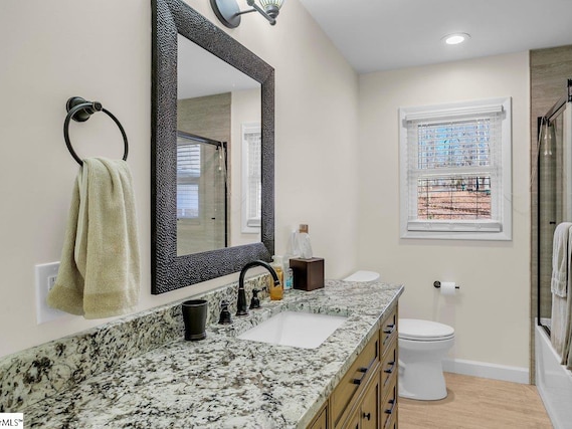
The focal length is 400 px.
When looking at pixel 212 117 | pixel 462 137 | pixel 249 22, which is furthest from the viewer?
pixel 462 137

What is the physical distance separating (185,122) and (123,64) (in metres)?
0.28

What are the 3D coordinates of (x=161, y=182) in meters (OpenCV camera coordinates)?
(-0.39, -0.10, 1.26)

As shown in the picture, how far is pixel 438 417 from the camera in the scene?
2.47 metres

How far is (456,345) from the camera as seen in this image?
126 inches

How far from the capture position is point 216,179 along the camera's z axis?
1538 millimetres

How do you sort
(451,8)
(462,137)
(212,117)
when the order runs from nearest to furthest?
(212,117) < (451,8) < (462,137)

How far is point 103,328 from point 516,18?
2839mm

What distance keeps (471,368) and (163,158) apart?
2.96 metres

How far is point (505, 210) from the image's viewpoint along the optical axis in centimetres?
303

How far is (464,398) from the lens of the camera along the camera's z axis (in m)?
2.73

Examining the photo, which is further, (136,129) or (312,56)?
(312,56)

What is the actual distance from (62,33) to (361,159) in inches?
111

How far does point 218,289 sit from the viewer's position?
1488mm

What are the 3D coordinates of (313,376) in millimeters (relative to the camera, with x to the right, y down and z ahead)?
(66, 391, 964)

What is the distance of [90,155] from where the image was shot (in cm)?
103

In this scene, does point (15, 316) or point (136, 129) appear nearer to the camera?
point (15, 316)

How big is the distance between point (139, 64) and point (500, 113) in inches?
110

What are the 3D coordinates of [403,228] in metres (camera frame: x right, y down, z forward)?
(0.99, 0.12, 3.34)

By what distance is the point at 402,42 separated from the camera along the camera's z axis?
2844 mm

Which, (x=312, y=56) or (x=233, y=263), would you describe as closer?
(x=233, y=263)

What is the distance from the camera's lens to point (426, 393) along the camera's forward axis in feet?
8.84

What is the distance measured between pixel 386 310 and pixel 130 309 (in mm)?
1088
